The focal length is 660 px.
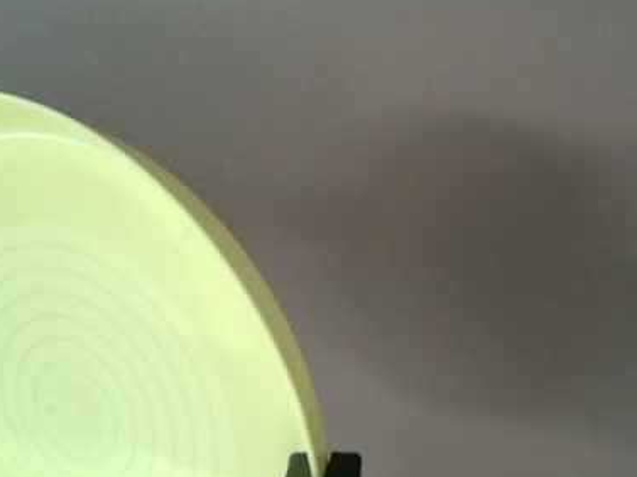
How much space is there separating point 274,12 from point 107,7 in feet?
0.376

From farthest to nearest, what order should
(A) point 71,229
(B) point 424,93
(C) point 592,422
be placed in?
(C) point 592,422 → (B) point 424,93 → (A) point 71,229

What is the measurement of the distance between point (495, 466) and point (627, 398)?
10.9 cm

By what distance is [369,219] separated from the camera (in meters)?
0.418

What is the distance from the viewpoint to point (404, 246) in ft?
1.366

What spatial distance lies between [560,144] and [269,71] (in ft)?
0.583

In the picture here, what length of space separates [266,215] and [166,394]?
28.9 centimetres

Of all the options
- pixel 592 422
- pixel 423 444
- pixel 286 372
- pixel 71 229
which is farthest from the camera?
pixel 423 444

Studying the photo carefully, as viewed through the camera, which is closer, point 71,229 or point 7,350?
point 71,229

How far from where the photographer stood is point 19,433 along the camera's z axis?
18.6cm

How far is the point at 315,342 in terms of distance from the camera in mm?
470

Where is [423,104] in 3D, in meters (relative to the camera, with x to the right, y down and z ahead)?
(0.061, -0.078, 0.378)

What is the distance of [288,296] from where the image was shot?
46.3 centimetres

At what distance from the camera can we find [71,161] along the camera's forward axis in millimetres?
152

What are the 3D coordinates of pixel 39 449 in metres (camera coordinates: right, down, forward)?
(-0.076, 0.058, 0.184)

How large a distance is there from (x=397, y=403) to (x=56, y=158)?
361 mm

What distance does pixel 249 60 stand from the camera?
15.98 inches

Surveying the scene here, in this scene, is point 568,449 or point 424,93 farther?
point 568,449

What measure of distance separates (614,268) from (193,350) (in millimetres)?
301

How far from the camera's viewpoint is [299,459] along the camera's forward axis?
0.150m

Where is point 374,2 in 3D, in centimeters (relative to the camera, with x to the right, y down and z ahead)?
(3.2, -13.2, 36.7)

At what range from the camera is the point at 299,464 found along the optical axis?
14.9 cm

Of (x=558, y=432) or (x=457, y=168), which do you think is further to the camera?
(x=558, y=432)
